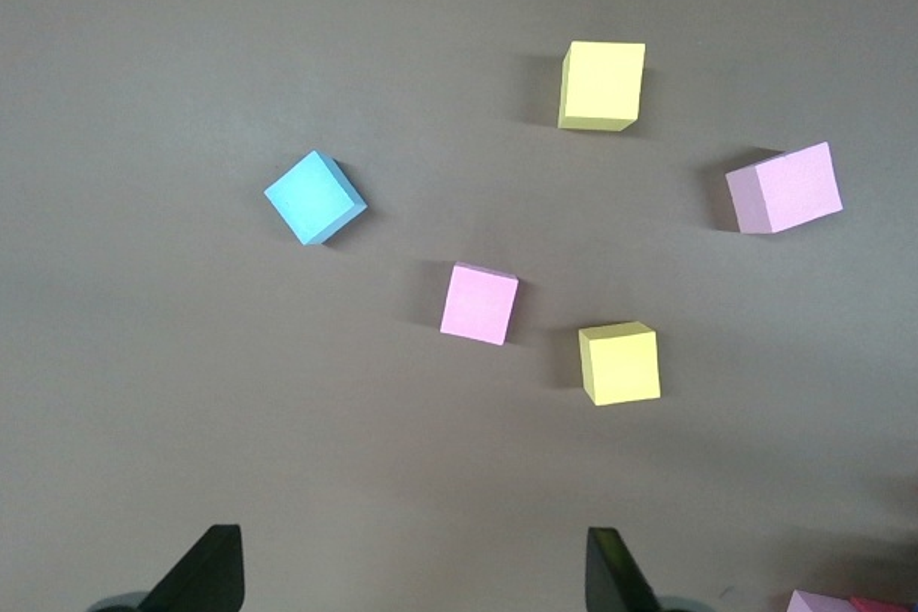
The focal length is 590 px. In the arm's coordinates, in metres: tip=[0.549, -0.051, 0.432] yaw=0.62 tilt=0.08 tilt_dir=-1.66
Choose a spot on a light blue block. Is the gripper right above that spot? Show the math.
Light blue block: pixel (314, 196)
Going straight down, the gripper lands at: (464, 334)
Offset right in the image ≈ -0.129 m
Offset up in the image ≈ 0.136 m
Image right, in the arm's axes = (cos(yaw), sin(yaw)) = (cos(0.62), sin(0.62)) = (0.814, 0.581)
Image up, in the arm's axes = (-sin(yaw), cos(yaw)) = (-0.581, 0.814)
Move = offset right × image right + offset up × image up = -0.129 × (0.814, 0.581) + 0.136 × (-0.581, 0.814) = (-0.184, 0.036) m
Goal = tip + move = (0.549, -0.051) + (-0.184, 0.036) = (0.365, -0.015) m
Length of the move = √((-0.184)² + 0.036²) = 0.187 m
Lined up (within 0.02 m)? 0.187 ≥ 0.02, so no
